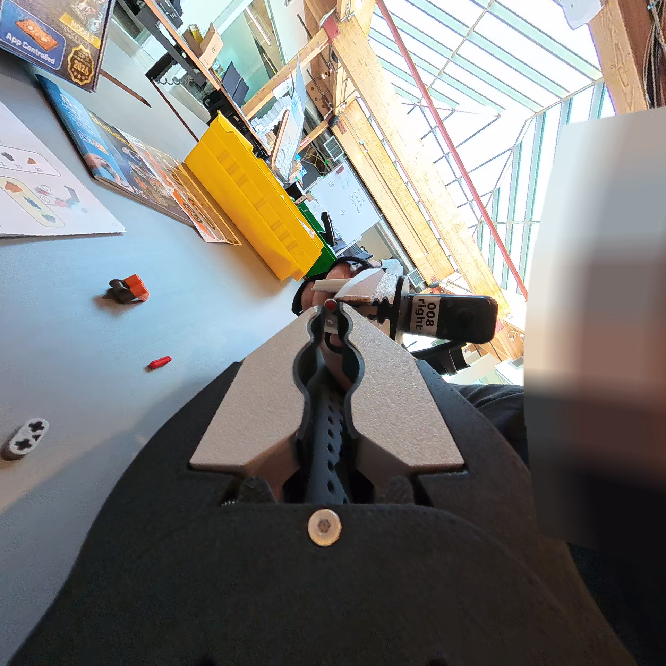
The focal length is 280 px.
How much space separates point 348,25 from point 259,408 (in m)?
7.352

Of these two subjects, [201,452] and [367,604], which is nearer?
[367,604]

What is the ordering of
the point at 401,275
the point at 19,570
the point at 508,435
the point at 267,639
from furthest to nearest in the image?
the point at 508,435 > the point at 401,275 > the point at 19,570 > the point at 267,639

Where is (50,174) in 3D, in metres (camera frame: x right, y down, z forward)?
(-0.204, -0.115, 0.202)

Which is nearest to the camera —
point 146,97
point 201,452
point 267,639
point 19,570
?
point 267,639

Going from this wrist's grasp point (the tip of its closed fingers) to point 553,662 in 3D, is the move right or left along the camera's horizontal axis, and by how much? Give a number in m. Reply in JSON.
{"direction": "right", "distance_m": 0.030}

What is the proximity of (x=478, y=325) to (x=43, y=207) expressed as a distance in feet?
1.101

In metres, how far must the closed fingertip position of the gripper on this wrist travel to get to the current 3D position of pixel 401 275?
0.128

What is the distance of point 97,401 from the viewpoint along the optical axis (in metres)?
0.140

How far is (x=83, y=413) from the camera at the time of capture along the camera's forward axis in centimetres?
13.2

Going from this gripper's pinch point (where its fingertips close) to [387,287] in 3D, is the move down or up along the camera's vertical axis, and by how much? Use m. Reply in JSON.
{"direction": "up", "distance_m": 0.021}

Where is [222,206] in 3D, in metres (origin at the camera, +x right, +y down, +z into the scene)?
(-0.203, -0.233, 0.514)

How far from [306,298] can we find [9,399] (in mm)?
204

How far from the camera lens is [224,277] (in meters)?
0.352

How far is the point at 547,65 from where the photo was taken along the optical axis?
14.063 feet

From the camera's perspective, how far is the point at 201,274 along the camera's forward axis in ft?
1.010

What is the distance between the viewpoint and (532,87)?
15.634 ft

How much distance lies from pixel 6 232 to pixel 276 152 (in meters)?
1.260

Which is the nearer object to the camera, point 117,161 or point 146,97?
point 117,161

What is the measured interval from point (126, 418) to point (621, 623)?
351 mm

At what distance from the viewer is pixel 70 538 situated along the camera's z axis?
4.10 inches

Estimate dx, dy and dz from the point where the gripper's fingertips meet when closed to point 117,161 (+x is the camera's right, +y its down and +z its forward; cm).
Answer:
(-22.2, -16.3, 13.6)

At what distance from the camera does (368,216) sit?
12.593ft

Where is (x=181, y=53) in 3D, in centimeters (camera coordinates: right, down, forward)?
(-116.0, -214.0, 214.0)

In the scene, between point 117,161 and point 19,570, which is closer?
point 19,570

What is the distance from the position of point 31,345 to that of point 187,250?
0.682ft

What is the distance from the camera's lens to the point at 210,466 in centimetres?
6.4
